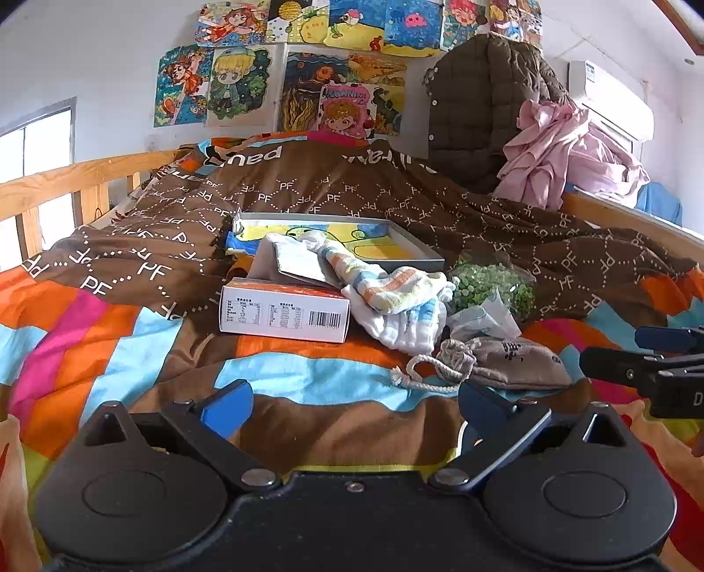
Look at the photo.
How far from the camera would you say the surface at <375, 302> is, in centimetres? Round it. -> 33 centimetres
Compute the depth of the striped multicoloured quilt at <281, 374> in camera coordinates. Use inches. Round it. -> 11 inches
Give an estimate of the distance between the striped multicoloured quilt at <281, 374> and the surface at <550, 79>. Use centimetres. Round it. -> 135 centimetres
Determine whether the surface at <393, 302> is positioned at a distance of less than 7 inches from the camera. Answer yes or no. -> No
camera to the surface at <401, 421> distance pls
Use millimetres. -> 236 millimetres
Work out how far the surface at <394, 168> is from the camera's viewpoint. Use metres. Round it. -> 0.87 metres
